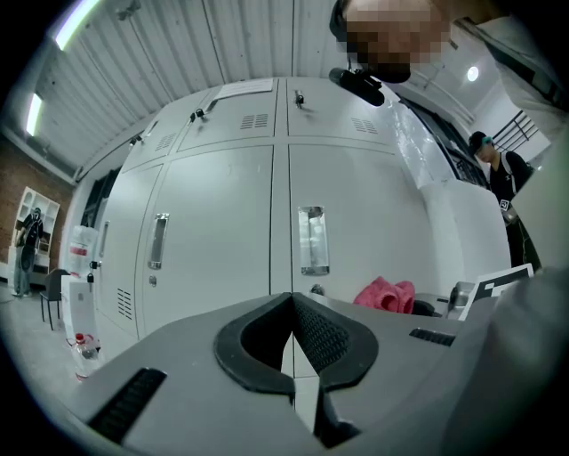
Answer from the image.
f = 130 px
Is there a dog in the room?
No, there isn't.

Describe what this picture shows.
A wide fisheye view from a gripper facing a pale metal cabinet with closed doors, with a pinkish-red cloth near its base, a water dispenser to the left and people around the room.

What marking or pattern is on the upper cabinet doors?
They have small groups of vent slots cut into them.

what depth is the locker doors at column 222, row 232 at
Give it in centimeters. Leave out the unit.
20.3

